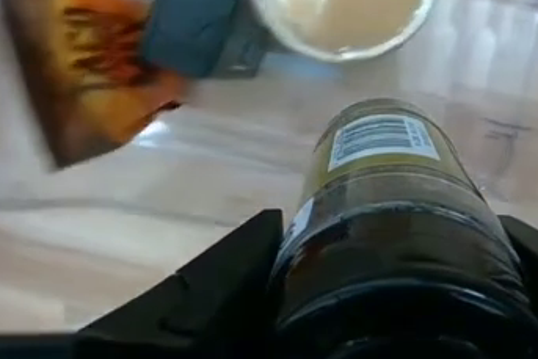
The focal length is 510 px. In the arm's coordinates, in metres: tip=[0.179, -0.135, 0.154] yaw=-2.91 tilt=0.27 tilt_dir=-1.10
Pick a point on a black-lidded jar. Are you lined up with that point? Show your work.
Black-lidded jar: at (408, 347)
Spot straight below the gripper: (390, 235)
Error right in the image ≈ 0.001 m
Error up in the image ≈ -0.001 m
Image right, in the arm's axes = (cos(yaw), sin(yaw)) = (cos(-2.91), sin(-2.91)) = (-0.973, -0.230)
Image up, in the arm's axes = (-sin(yaw), cos(yaw)) = (0.230, -0.973)
Move = error right × image right + error up × image up = 0.001 × (-0.973, -0.230) + (-0.001) × (0.230, -0.973) = (-0.001, 0.001) m
Goal = tip + move = (0.179, -0.135) + (-0.001, 0.001) = (0.178, -0.134) m
Length of the move = √((-0.001)² + 0.001²) = 0.001 m
Lined up (within 0.02 m)? 0.001 < 0.02, so yes
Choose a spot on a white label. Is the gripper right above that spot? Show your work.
White label: at (380, 135)
Spot straight below the gripper: (390, 235)
Error right in the image ≈ -0.002 m
Error up in the image ≈ 0.020 m
Image right, in the arm's axes = (cos(yaw), sin(yaw)) = (cos(-2.91), sin(-2.91)) = (-0.973, -0.230)
Image up, in the arm's axes = (-sin(yaw), cos(yaw)) = (0.230, -0.973)
Move = error right × image right + error up × image up = -0.002 × (-0.973, -0.230) + 0.020 × (0.230, -0.973) = (0.007, -0.019) m
Goal = tip + move = (0.179, -0.135) + (0.007, -0.019) = (0.186, -0.154) m
Length of the move = √(0.007² + (-0.019)²) = 0.02025 m
Lined up (within 0.02 m)? 0.02025 ≥ 0.02, so no
